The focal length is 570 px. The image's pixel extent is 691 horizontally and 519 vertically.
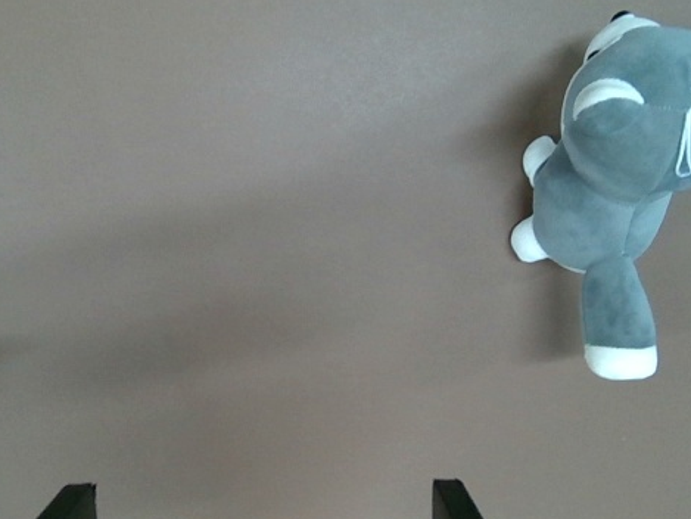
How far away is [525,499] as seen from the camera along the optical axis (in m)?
0.606

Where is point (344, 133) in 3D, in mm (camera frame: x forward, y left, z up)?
(510, 2, 111)

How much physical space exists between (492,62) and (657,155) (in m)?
0.173

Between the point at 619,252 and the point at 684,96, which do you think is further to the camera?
the point at 619,252

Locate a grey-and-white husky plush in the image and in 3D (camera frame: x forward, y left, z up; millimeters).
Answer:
(631, 161), at (398, -191, 65)

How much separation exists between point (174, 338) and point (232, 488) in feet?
0.567

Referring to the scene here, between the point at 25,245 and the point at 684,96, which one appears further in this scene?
the point at 25,245

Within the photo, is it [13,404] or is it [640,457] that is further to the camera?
[640,457]

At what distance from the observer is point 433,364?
56.5 cm

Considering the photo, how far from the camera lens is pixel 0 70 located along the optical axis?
0.472 m

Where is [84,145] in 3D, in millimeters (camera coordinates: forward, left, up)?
(491, 231, 101)

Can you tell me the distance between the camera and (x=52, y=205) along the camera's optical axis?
499mm

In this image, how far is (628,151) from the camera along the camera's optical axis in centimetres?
39.3

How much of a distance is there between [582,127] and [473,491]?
0.390 m

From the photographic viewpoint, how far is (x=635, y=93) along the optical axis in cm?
37.7

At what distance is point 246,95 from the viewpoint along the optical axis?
495 millimetres

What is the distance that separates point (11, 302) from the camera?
1.685 ft

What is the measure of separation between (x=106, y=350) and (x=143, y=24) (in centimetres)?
29.8
